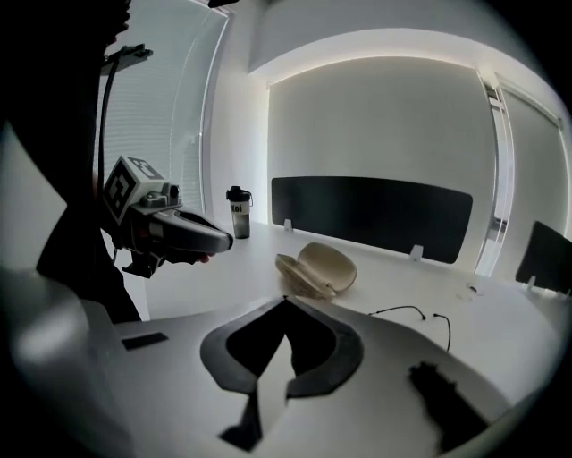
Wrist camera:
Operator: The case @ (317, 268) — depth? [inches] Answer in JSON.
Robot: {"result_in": 12.8}
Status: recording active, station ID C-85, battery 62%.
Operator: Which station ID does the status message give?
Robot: The station ID is C-85.
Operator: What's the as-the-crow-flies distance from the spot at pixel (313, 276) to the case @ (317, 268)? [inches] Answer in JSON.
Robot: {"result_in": 1.3}
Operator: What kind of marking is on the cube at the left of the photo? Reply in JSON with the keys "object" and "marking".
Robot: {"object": "cube", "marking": "black and white square fiducial marker pattern"}
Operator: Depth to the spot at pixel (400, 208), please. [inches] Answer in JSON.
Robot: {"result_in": 14.2}
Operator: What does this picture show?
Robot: A fisheye view from a gripper shows a white table with an open beige case, a tumbler and a thin black cable, with a dark divider behind and another gripper on the left.
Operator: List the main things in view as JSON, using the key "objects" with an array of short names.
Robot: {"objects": ["open beige case", "tumbler", "black desk divider", "white table", "thin black cable", "gripper with a marker cube", "window blinds"]}
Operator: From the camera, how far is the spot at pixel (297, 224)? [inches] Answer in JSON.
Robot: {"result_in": 24.8}
